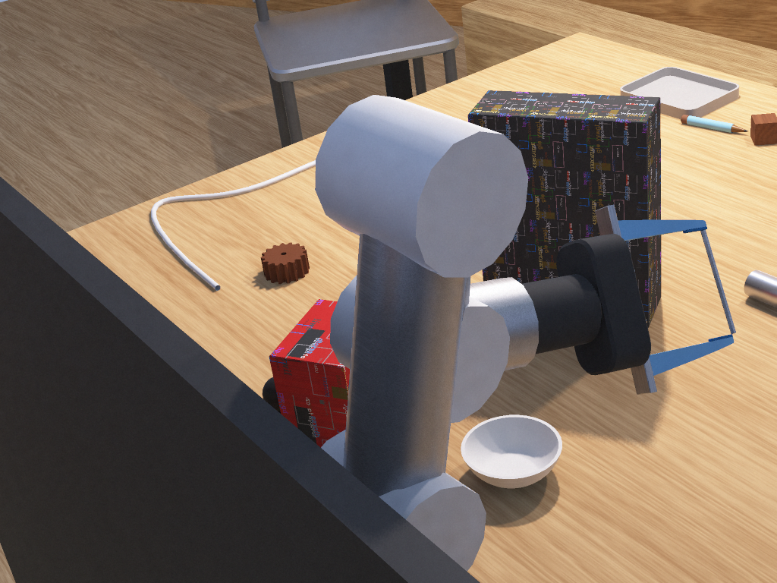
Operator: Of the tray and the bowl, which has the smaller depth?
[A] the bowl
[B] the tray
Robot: A
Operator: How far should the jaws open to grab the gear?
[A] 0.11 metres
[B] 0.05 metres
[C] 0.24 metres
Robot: B
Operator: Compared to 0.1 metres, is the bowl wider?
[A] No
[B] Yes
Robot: A
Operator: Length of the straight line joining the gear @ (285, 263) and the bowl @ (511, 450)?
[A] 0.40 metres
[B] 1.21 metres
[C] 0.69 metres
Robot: A
